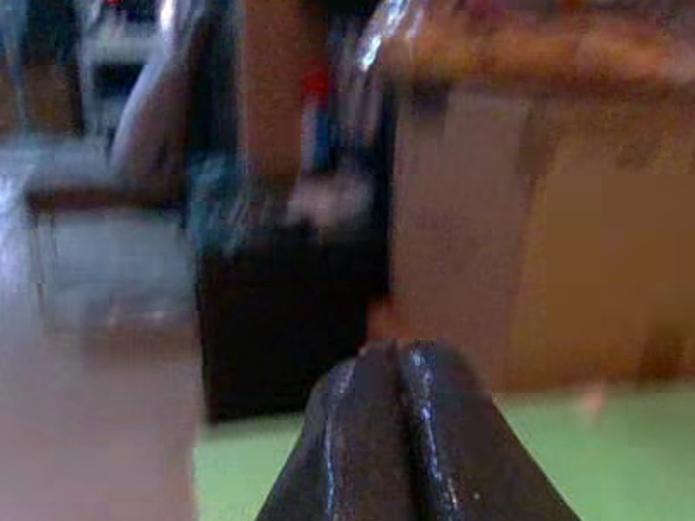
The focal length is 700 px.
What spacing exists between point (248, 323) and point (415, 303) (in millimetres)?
244

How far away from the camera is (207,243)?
880mm

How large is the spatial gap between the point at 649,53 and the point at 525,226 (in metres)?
0.201

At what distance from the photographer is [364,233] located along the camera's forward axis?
37.47 inches

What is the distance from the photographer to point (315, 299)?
37.20 inches

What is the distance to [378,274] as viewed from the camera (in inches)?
36.88

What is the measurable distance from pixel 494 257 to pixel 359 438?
1.884ft

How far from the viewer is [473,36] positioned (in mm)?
695

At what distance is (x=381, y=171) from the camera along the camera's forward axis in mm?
990

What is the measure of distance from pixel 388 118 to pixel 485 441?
0.854 m

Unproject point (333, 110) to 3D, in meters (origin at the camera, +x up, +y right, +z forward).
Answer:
(0.252, -0.023, 1.197)

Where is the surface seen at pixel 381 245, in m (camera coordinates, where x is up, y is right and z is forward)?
(0.018, 0.047, 0.939)

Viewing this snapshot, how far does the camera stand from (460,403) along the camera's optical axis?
2.96 inches

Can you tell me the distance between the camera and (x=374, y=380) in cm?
8.1

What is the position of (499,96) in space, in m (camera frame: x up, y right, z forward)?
(0.140, 0.132, 0.610)

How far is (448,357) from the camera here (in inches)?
3.40
